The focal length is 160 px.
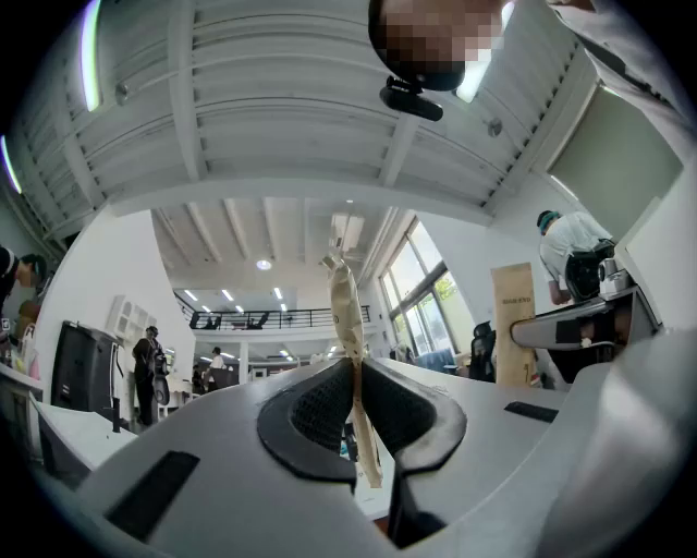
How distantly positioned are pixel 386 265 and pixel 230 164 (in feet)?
18.317

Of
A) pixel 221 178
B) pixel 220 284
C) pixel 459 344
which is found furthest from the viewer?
pixel 220 284

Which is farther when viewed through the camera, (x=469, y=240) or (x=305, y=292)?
(x=305, y=292)

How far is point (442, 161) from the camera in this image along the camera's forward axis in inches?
58.48

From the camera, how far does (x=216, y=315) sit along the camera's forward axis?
5.564 meters

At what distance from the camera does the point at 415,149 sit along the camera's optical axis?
4.479 feet

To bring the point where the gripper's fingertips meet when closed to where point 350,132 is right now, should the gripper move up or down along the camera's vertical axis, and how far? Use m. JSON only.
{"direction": "up", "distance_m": 1.353}

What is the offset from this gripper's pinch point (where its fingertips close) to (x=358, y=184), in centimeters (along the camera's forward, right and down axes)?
(130.5, 5.3, -92.7)

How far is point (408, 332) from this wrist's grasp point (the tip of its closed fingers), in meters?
5.262

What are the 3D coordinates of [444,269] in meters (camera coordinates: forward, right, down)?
(3.457, 2.102, -0.195)

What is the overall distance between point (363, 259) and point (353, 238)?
1260 mm

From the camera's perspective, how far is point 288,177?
1.249 m

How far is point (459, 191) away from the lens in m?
1.837

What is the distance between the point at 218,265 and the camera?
5918mm

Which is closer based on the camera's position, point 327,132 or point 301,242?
point 327,132

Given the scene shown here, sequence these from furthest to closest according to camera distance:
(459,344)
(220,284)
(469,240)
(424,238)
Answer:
(220,284) > (424,238) > (459,344) > (469,240)

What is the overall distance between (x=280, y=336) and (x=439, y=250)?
5624mm

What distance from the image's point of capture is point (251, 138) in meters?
1.037

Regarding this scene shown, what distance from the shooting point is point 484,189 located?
6.007ft

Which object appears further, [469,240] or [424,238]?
[424,238]

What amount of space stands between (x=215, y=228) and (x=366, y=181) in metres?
6.097

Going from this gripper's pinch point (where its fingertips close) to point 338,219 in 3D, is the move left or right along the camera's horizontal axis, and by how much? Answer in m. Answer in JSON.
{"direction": "left", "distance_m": 0.436}

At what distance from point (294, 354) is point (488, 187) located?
792.8 centimetres

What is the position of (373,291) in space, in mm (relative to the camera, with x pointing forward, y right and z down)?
(6729, 855, 546)

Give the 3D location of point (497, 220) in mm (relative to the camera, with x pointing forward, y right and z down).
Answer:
(2006, 2261, -902)

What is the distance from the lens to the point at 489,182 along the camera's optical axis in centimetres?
173.4

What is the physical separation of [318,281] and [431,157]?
19.797 ft
